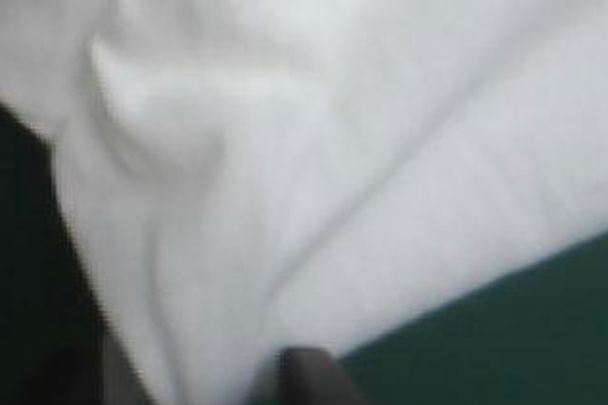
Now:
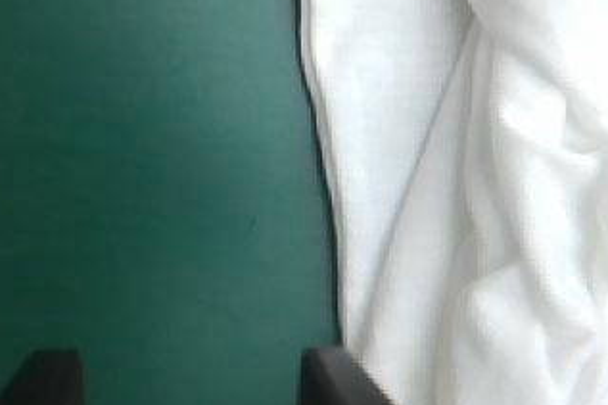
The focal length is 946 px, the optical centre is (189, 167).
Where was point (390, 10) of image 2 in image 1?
out of view
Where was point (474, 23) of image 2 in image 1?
out of view
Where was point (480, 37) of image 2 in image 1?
out of view
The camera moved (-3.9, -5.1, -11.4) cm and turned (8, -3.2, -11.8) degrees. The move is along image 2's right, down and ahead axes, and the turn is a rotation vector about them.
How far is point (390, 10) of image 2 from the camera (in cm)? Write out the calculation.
Same point in image 1: out of view, so can't triangulate
Estimated depth ~ 23.8 cm
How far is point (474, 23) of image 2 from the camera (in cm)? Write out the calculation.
Same point in image 1: out of view, so can't triangulate
Estimated depth ~ 24.1 cm
